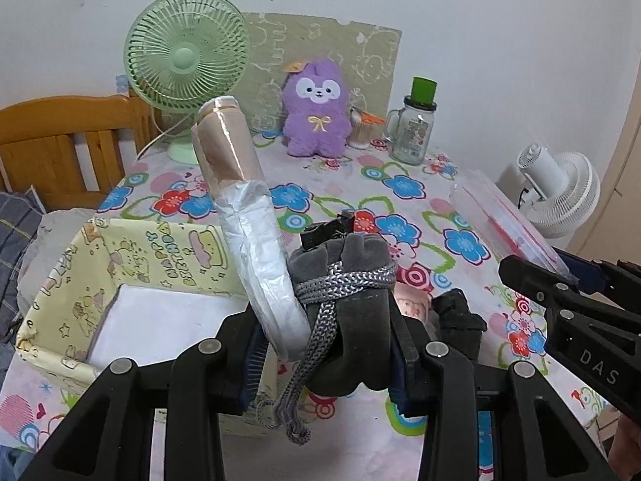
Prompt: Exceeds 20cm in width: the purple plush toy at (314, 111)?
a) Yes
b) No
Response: b

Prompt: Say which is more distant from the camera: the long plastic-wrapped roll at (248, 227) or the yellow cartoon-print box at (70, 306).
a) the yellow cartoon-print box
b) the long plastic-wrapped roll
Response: a

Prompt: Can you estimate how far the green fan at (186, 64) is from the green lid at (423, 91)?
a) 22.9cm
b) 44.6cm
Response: b

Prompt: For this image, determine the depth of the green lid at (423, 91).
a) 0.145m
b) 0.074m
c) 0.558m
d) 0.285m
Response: c

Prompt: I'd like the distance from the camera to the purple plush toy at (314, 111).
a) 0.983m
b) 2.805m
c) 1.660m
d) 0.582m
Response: d

